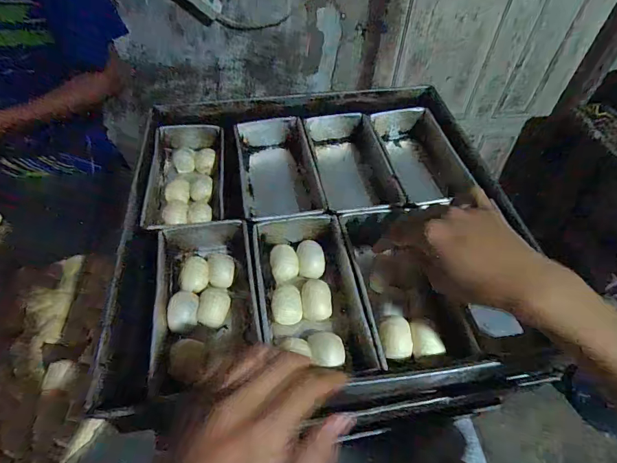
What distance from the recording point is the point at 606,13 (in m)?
1.305

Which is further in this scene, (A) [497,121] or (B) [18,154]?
(A) [497,121]

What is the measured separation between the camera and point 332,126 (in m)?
0.628

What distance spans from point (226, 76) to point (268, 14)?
219mm

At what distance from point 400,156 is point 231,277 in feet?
1.095

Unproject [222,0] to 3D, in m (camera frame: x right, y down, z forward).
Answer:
(-0.219, -0.593, 1.004)

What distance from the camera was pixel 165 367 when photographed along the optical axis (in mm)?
387

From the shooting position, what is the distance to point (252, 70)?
3.883 feet

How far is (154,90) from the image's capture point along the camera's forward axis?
116.2 cm

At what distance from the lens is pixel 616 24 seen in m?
1.322

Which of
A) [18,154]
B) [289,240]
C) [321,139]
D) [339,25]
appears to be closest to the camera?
[289,240]

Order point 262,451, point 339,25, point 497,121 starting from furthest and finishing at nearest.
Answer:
point 497,121 → point 339,25 → point 262,451

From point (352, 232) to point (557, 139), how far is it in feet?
4.686

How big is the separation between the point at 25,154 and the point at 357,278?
2.371ft

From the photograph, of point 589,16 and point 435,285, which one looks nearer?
point 435,285

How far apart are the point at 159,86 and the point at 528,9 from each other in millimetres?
1194

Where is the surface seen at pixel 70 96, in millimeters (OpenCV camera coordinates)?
(-511, -290, 841)

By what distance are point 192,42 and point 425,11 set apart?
28.46 inches

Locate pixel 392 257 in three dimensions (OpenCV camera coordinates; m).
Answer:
(0.099, 0.030, 0.459)

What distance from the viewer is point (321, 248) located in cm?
47.9

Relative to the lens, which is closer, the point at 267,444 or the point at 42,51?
the point at 267,444

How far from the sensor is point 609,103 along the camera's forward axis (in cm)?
142.4

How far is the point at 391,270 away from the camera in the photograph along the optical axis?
45.0cm
